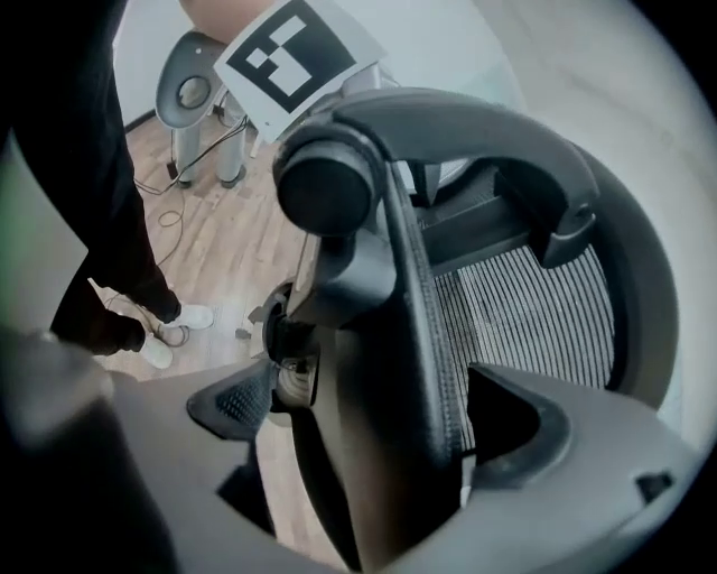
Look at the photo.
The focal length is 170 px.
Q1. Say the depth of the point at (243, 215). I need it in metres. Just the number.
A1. 0.957

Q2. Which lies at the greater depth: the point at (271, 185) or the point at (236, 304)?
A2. point at (271, 185)

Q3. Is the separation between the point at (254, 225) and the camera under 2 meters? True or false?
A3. true

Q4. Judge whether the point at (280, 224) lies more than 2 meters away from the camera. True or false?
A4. false

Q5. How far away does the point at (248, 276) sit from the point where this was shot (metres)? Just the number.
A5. 0.873

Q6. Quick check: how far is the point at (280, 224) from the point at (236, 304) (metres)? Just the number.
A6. 0.653

